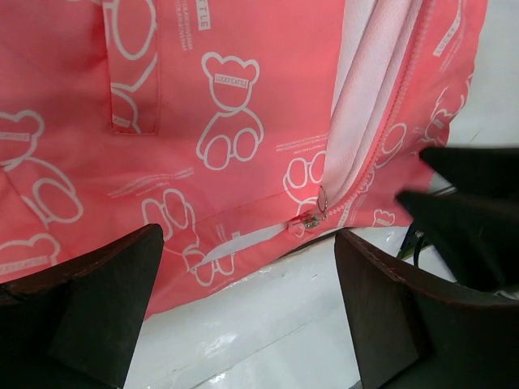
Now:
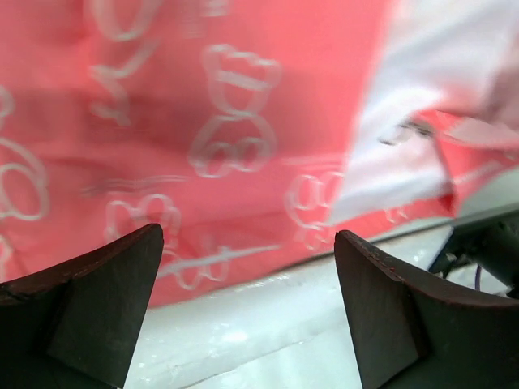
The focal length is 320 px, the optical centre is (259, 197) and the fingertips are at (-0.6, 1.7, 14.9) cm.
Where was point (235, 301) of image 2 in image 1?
[224, 298]
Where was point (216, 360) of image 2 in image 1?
[212, 360]
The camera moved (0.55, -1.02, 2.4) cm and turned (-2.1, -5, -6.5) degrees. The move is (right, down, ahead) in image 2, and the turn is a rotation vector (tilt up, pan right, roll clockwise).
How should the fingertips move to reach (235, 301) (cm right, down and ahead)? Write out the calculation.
In image 1: (224, 298)
Lens distortion: small
With the camera's turn undone = (224, 298) rotated by (2.1, 5, 6.5) degrees = (242, 282)
Parallax in y = 282 - 301 = -19 px
Pixels from centre = 282 - 197 = 85 px
Depth = (focal length × move down - pixels from centre × move ahead) / parallax = (320 × (-1.02) - 85 × 2.4) / (-19) = (-326.4 - 204) / (-19) = -530.4 / (-19) = 27.9 cm
Right of the camera = (x - centre x) × depth / focal length = (235 - 259) × 27.9 / 320 = -2.1 cm
Down from the camera = (y - centre y) × depth / focal length = (301 - 197) × 27.9 / 320 = 9.1 cm
Offset = (right, down, depth) - fingertips = (-2.1, 9.1, 27.9) - (-0.6, 1.7, 14.9) = (-1.5, 7.4, 13.0) cm
Would closing now pinch that exact spot? no
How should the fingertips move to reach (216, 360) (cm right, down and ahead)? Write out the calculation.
In image 1: (212, 360)
Lens distortion: small
With the camera's turn undone = (212, 360) rotated by (2.1, 5, 6.5) degrees = (224, 339)
Parallax in y = 339 - 360 = -21 px
Pixels from centre = 339 - 197 = 142 px
Depth = (focal length × move down - pixels from centre × move ahead) / parallax = (320 × (-1.02) - 142 × 2.4) / (-21) = (-326.4 - 340.8) / (-21) = -667.2 / (-21) = 31.8 cm
Right of the camera ≈ -4.4 cm
Down from the camera ≈ 16.4 cm
Offset = (right, down, depth) - fingertips = (-4.4, 16.4, 31.8) - (-0.6, 1.7, 14.9) = (-3.8, 14.7, 16.9) cm
Would closing now pinch that exact spot? no
